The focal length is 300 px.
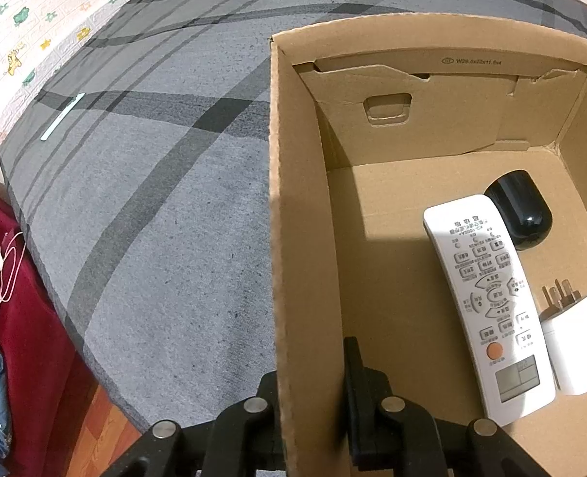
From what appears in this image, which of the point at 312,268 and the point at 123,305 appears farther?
the point at 123,305

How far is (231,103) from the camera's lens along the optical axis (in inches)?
12.34

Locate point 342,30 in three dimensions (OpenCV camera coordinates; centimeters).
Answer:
(2.1, -10.5, 12.2)

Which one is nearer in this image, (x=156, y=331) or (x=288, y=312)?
(x=288, y=312)

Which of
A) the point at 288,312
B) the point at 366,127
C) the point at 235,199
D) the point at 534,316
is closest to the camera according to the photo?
the point at 288,312

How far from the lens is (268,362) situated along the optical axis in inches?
6.81

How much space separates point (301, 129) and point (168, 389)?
0.617 feet

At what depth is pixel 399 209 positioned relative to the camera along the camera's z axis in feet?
0.63

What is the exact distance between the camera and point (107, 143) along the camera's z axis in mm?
369

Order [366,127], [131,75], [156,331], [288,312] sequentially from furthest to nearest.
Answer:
[131,75]
[156,331]
[366,127]
[288,312]

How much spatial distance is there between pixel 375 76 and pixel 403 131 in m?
0.05

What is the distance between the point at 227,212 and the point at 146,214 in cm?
9.2

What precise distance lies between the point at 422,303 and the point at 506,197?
8.4 cm

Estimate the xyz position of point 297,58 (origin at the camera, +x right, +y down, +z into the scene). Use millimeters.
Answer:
(0, -94, 135)

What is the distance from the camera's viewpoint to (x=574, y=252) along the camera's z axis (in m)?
0.14

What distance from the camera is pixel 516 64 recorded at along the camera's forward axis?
4.72 inches

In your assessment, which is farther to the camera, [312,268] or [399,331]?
[399,331]

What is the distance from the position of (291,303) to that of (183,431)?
49 millimetres

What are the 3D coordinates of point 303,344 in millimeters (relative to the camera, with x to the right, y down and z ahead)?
(2, 28, 75)

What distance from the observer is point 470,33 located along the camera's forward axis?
4.37 inches

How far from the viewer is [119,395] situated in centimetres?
19.5

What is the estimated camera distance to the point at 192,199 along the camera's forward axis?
254mm

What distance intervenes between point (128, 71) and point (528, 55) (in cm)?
70.3
